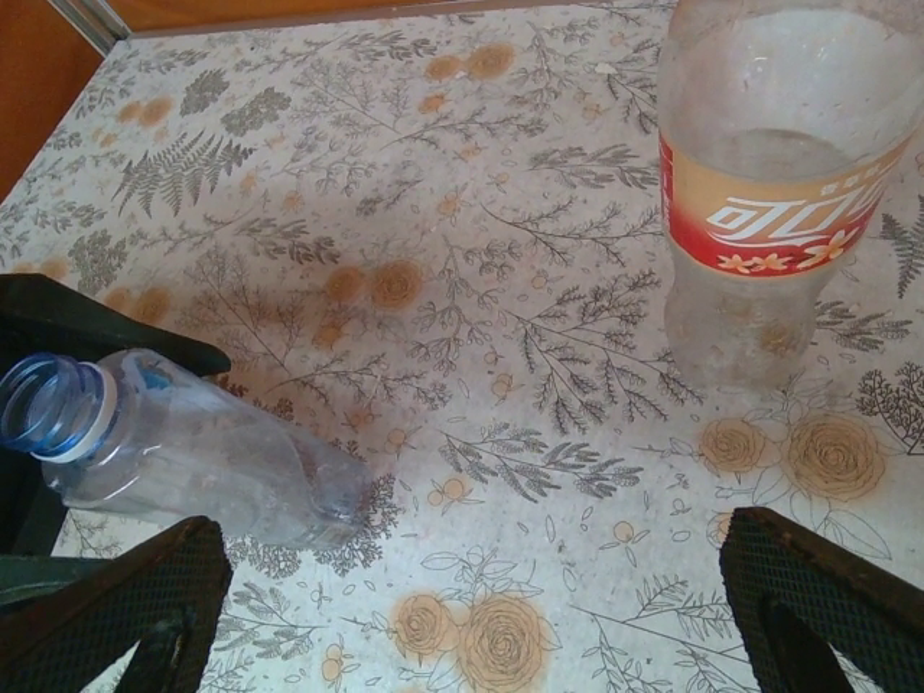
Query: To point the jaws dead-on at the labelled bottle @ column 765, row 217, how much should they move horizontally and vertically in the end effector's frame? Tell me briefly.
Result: Shift 78 millimetres right and 37 millimetres up.
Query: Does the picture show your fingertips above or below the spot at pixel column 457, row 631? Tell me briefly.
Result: The fingertips appear above the spot at pixel column 457, row 631 in the picture.
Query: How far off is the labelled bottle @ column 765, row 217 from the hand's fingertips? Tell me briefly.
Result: About 116 millimetres straight-line.
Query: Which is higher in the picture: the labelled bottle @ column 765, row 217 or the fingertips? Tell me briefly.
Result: In the picture, the labelled bottle @ column 765, row 217 appears higher than the fingertips.
